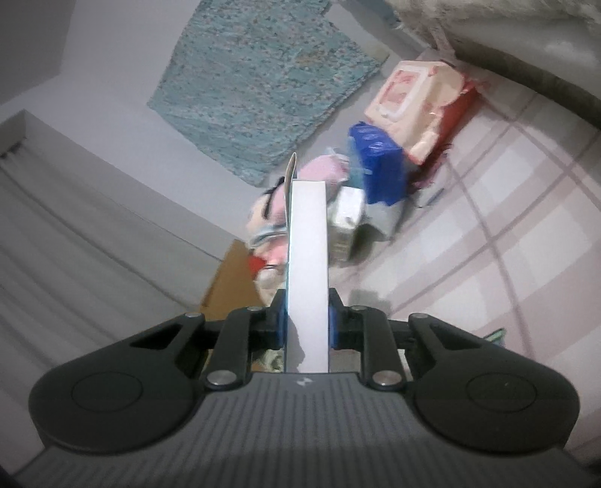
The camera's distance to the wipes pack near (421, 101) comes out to 0.25 metres.
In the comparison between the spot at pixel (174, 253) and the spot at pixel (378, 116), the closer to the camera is the spot at pixel (378, 116).
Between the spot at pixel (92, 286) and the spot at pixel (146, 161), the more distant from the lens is the spot at pixel (146, 161).
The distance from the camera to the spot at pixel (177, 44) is 1.56 metres.
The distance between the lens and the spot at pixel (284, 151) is 2.01 metres.
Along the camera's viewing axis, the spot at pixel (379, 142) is 0.25 metres out.
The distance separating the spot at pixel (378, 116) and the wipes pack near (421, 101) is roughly 0.10 metres.
